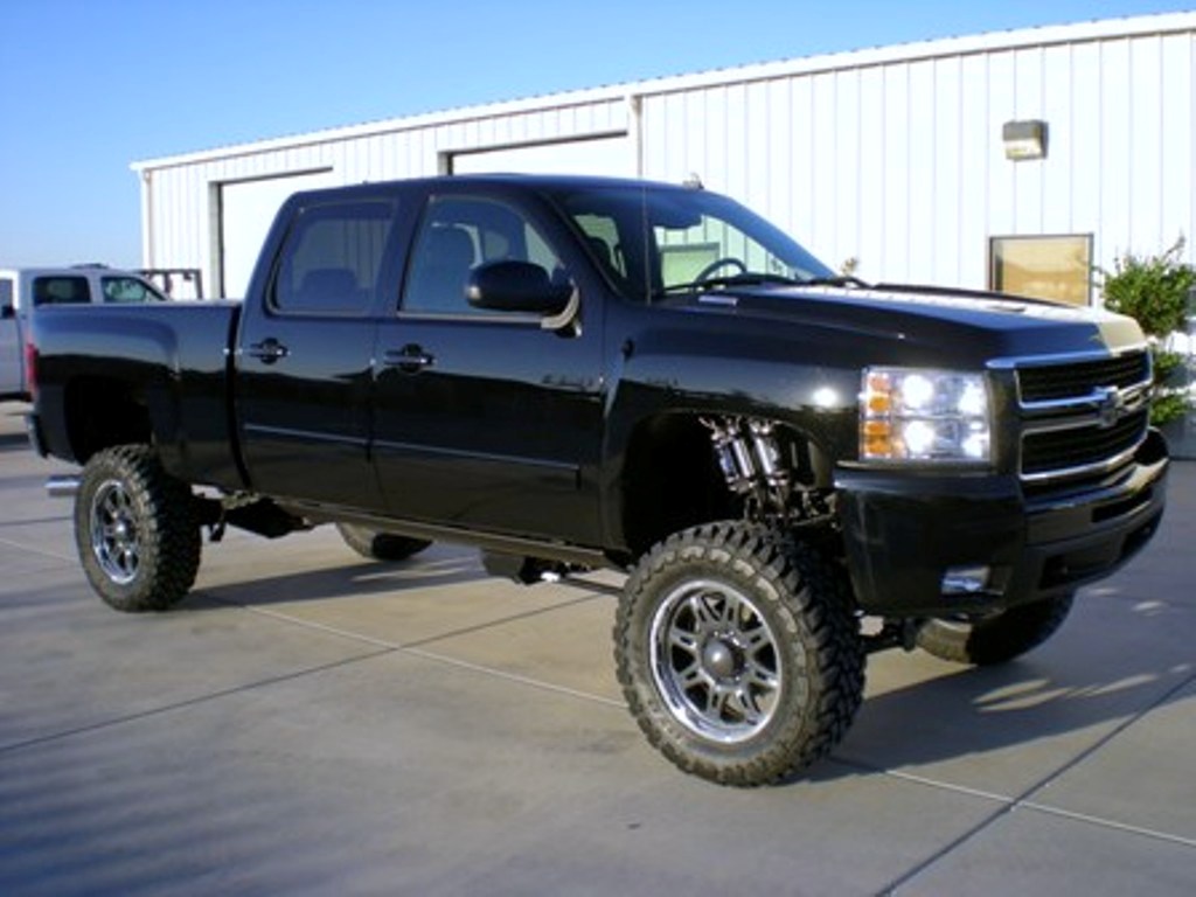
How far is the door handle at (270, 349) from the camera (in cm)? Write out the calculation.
Edges: (246, 350), (288, 350)
Real size ≈ 18.9 cm
Apparent size = 288 - 246 = 42 px
Focal length ≈ 1310 px
Depth = focal length · real size / apparent size = 1310 · 18.9 / 42 = 589.5 cm
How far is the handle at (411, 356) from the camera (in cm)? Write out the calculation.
Edges: (385, 367), (431, 353)
Real size ≈ 19.2 cm
Apparent size = √((431 - 385)² + (367 - 353)²) = 48 px
Depth = focal length · real size / apparent size = 1310 · 19.2 / 48 = 524.0 cm
